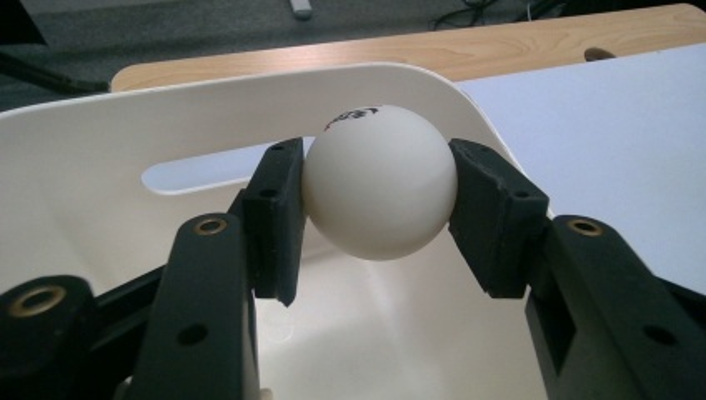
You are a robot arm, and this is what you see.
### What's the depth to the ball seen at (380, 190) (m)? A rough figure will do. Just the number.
0.09

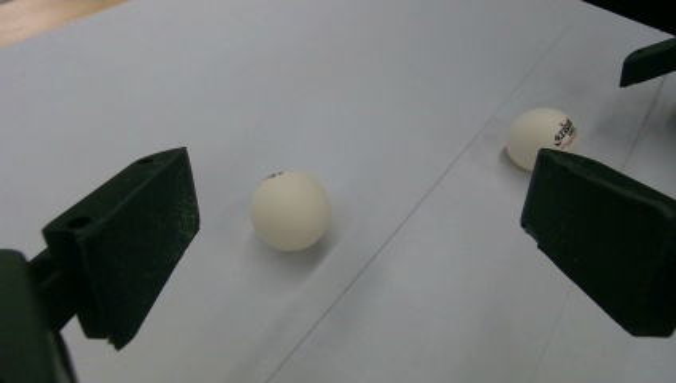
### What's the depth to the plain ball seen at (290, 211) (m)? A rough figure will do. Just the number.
0.16

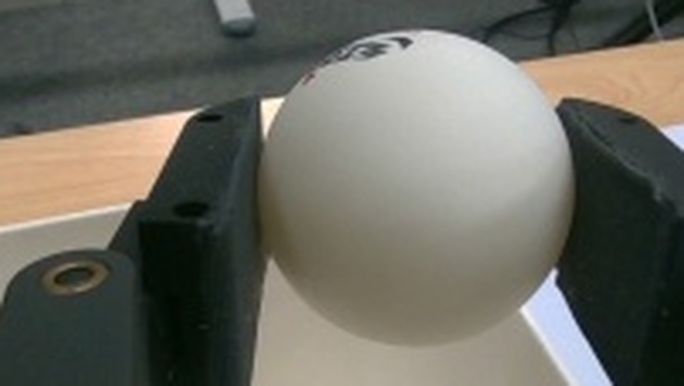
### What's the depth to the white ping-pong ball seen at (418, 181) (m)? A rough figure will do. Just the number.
0.10

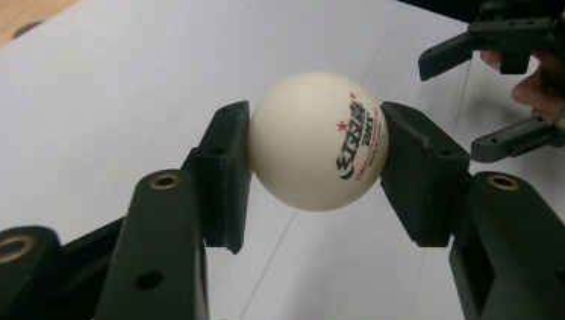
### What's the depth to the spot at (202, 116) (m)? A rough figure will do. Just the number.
0.27

